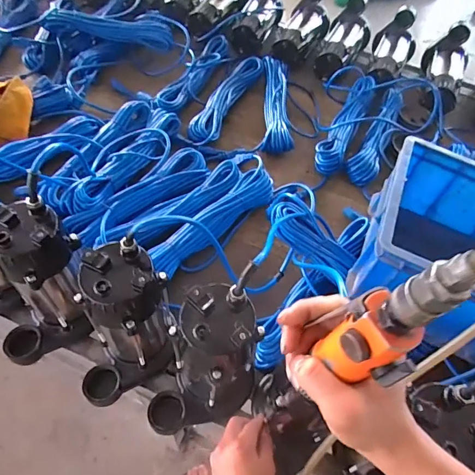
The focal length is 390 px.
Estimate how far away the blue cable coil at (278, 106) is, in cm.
98.3
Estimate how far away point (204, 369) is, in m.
0.445
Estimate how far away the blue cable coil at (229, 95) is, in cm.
98.1
